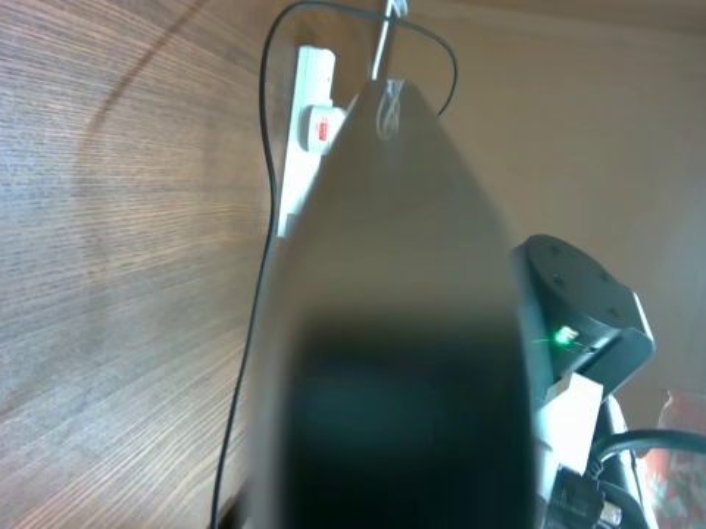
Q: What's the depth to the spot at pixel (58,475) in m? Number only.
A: 0.292
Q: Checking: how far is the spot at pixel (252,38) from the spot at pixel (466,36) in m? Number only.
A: 0.561
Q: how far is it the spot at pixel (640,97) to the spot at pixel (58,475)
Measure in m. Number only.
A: 0.917
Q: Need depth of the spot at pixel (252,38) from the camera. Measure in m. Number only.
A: 0.394
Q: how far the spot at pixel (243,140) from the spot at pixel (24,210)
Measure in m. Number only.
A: 0.208
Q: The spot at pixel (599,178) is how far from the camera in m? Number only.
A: 0.816
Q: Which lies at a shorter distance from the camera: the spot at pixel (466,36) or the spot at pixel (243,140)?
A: spot at pixel (243,140)
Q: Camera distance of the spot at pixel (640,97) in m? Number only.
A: 0.774
